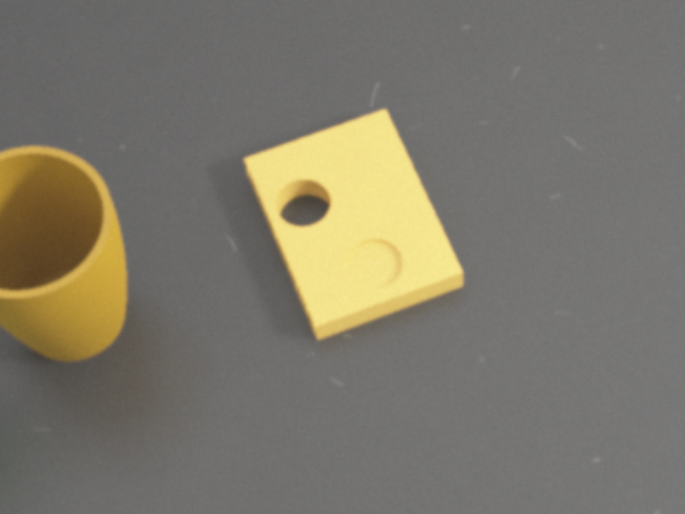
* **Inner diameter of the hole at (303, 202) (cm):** 3
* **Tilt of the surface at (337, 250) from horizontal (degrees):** 1
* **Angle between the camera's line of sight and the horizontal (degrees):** 60
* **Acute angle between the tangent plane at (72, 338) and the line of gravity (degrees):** 10
